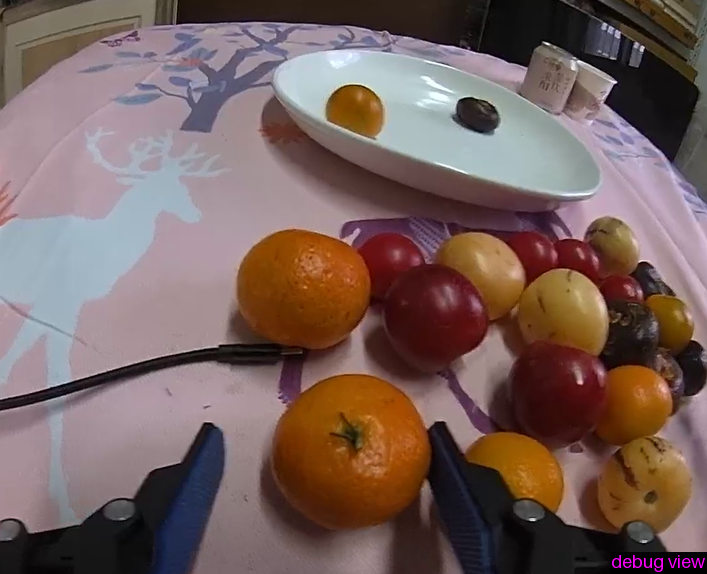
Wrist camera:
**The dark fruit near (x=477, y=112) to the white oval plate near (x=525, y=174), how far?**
I'd say 7.1 cm.

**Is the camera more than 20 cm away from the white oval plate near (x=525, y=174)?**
yes

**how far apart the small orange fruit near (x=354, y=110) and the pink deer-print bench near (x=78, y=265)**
~18.2 cm

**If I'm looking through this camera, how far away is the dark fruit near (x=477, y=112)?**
The dark fruit near (x=477, y=112) sits about 30.8 cm away.

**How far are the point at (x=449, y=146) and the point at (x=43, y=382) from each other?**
I'd say 28.8 cm.

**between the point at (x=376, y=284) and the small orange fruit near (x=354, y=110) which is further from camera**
Looks like the small orange fruit near (x=354, y=110).

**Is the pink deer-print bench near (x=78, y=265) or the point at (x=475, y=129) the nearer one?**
The pink deer-print bench near (x=78, y=265) is closest.

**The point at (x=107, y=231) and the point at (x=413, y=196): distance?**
I'd say 17.1 cm.

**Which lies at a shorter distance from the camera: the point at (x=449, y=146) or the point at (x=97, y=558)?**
The point at (x=97, y=558).

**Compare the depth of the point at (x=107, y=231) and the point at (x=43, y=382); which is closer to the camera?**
The nearer one is the point at (x=43, y=382).

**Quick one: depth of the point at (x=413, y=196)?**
Its depth is about 23.7 cm.

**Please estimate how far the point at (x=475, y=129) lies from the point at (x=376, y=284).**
About 22.6 cm, straight-line.

